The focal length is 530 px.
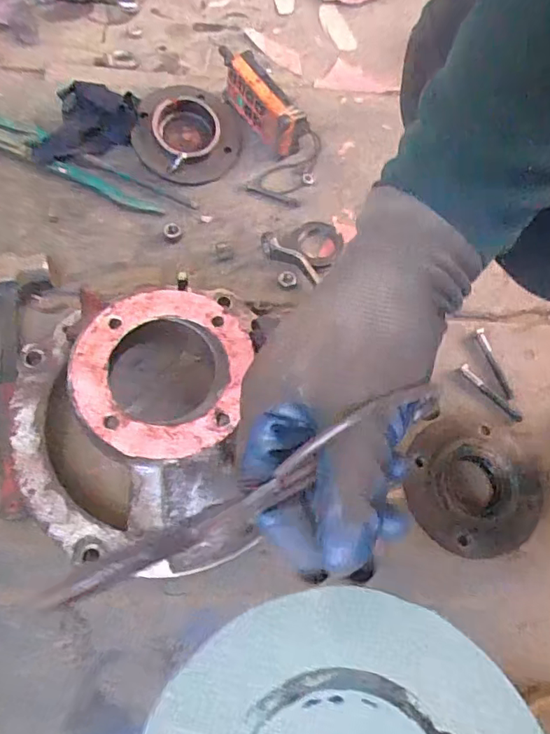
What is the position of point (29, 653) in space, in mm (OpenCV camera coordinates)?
(-242, 281, 519)

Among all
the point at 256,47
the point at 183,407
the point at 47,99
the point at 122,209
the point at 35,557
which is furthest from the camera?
the point at 256,47

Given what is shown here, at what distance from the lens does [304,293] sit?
2.289 ft

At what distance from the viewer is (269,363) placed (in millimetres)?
246

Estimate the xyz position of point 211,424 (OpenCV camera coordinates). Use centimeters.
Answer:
(-5.5, 5.0, 45.6)

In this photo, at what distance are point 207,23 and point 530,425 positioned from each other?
0.890 metres

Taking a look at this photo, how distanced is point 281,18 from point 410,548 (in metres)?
0.938

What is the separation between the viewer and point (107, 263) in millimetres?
732

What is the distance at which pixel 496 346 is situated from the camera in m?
0.687

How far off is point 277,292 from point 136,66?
20.08 inches

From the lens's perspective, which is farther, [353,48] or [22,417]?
[353,48]

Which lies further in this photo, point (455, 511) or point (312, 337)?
point (455, 511)

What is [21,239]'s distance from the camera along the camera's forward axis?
72.7cm

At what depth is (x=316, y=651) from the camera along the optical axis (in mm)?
211

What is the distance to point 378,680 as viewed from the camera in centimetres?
20.7

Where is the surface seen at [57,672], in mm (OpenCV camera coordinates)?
(-210, 294, 510)

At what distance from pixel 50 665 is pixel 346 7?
1136 millimetres

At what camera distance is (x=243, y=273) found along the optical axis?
0.717m

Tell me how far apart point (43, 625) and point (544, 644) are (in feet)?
1.675

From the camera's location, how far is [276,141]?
0.779m

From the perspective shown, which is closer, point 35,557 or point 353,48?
point 35,557

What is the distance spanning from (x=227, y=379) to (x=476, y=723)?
12.83 inches

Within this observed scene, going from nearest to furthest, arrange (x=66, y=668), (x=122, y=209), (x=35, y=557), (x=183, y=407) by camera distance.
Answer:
(x=66, y=668) → (x=35, y=557) → (x=183, y=407) → (x=122, y=209)
